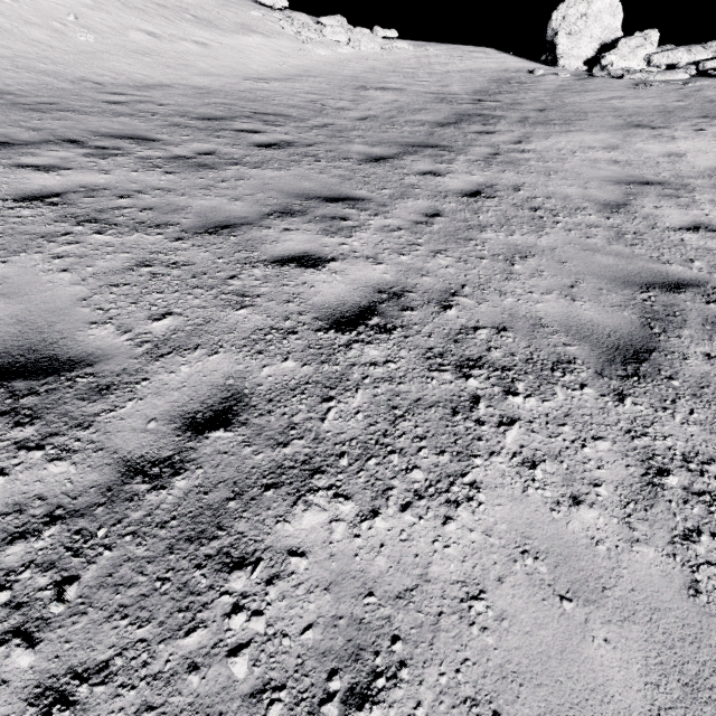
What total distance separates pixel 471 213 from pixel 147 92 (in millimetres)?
9528

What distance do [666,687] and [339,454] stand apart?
1.58 m

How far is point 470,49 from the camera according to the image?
1884 cm

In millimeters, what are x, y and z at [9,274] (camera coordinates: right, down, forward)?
(-2861, -684, 2939)

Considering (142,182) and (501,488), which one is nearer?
(501,488)

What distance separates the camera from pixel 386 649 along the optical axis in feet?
4.49

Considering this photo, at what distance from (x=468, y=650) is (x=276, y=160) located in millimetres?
6965

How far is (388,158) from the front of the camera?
695 centimetres

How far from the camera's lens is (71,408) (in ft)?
6.69

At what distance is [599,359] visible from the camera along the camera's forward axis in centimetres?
277

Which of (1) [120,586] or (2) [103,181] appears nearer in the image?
(1) [120,586]

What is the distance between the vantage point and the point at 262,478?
183 centimetres

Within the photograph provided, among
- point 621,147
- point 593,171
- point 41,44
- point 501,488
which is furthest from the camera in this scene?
point 41,44

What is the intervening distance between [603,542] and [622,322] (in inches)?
87.5

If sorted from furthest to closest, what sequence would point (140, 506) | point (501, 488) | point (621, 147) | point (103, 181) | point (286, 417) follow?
point (621, 147) > point (103, 181) > point (286, 417) > point (501, 488) > point (140, 506)

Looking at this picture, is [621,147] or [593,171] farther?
[621,147]

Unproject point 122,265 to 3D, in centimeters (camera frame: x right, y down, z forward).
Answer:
(-211, -83, 321)

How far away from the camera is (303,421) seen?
2.13m

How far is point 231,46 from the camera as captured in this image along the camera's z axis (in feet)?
46.9

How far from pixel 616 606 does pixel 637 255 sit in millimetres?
4314

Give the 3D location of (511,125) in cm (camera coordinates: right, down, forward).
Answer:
(417, -629, 970)

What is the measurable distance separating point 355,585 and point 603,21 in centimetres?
2412

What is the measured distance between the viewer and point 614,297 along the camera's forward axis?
3539 millimetres
